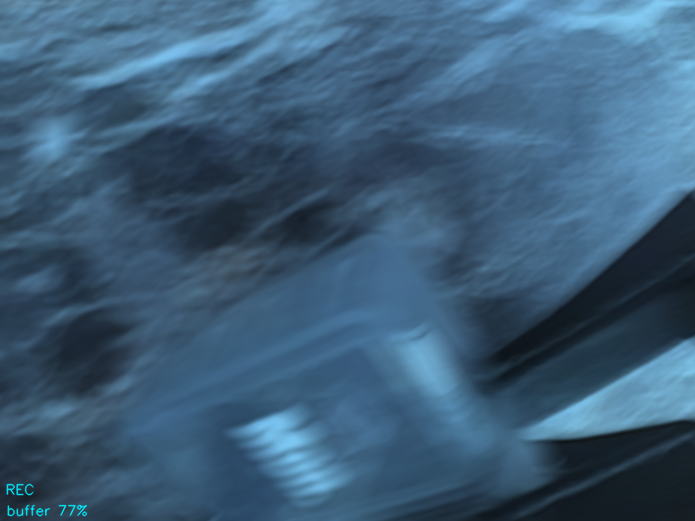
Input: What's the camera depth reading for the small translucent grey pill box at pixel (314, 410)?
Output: 7.2 centimeters.
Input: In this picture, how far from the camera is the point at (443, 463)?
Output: 7.4 centimeters.
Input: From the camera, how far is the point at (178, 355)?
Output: 8.4 centimeters.
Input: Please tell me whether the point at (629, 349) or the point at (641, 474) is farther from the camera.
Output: The point at (629, 349).
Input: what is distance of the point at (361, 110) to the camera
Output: 10.5 centimeters.
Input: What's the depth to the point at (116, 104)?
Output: 8.5 centimeters.
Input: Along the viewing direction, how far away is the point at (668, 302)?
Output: 9.5 centimeters.
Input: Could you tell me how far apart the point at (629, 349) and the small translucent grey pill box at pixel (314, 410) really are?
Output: 5.6 centimeters.
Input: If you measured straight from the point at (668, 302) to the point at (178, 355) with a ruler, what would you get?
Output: 7.2 centimeters.
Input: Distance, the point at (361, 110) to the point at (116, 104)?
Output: 3.9 centimeters.
